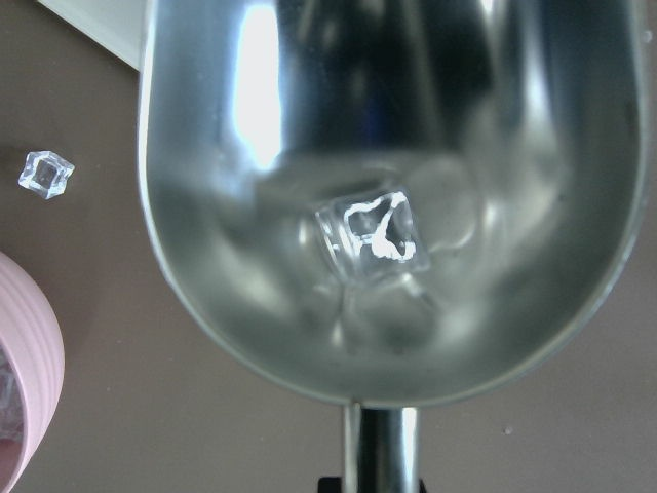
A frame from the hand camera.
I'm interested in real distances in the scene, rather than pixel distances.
Let me check the distance from the point at column 502, row 52 to the point at column 327, row 288. -> About 4.0 inches
Say whether the point at column 73, row 430 sits closer to the lens than the point at column 630, row 124 does. Write 1 for yes and 0 for no. -> 0
Quick one: depth of the point at column 327, row 288? -> About 5.9 inches
Give the depth of the point at column 192, row 125 relative to the camera. -> About 6.2 inches
